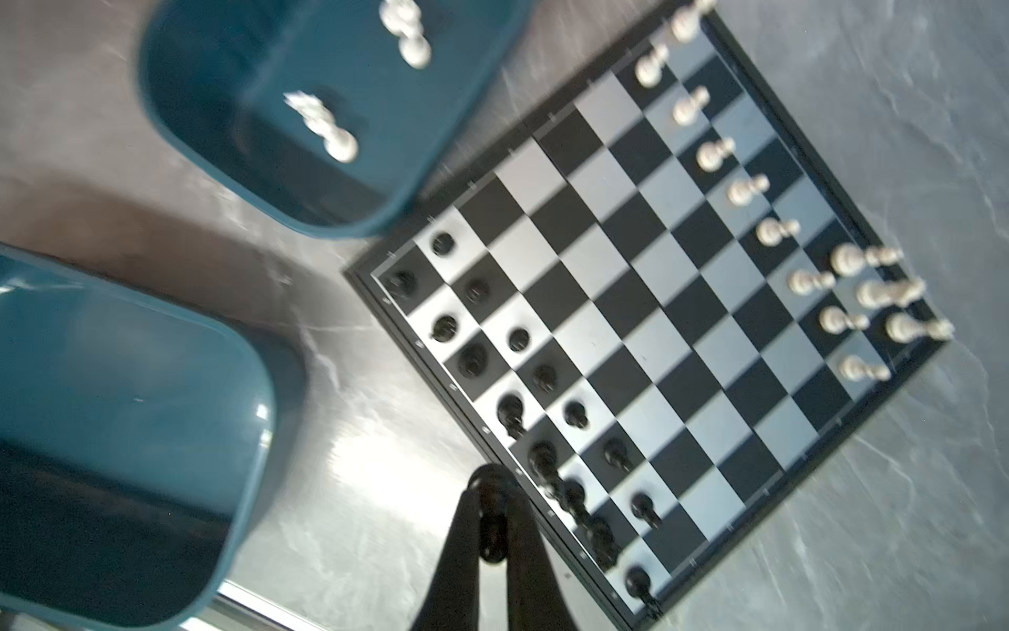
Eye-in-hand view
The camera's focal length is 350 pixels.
If this photo were turned upside down, would the black plastic chessmen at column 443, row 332 show up to the right or left of the glossy black pawn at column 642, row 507?
A. left B. right

B

To tow the black plastic chessmen farther from the glossy black pawn, which way should the robot drag it, left or right?
A. right B. left

B

